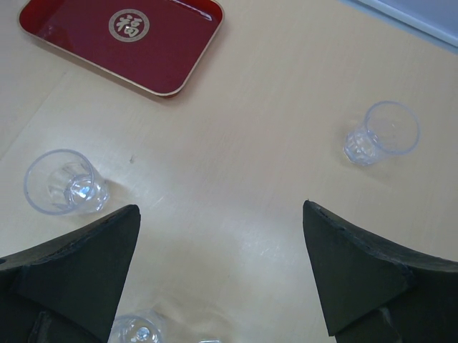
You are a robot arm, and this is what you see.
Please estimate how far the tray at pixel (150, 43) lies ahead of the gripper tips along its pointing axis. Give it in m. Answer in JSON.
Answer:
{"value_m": 0.305}
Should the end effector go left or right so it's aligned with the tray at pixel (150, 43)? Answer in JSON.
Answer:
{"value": "left"}
